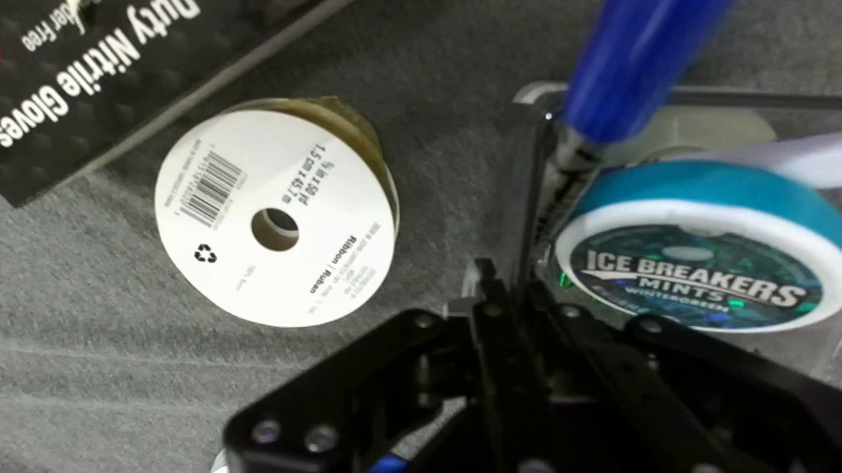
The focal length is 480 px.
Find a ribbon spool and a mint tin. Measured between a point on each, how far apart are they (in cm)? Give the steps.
Ribbon spool: at (295, 188), depth: about 19.5 cm
Mint tin: at (697, 270), depth: about 14.7 cm
Difference across the image: about 13.8 cm
Depth difference = 19.5 - 14.7 = 4.8 cm
Distance = sqrt(difference across the image^2 + depth difference^2) = sqrt(13.8^2 + 4.8^2) = 14.6 cm
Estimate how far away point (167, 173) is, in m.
0.194
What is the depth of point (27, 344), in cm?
26.6
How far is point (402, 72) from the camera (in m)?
0.193
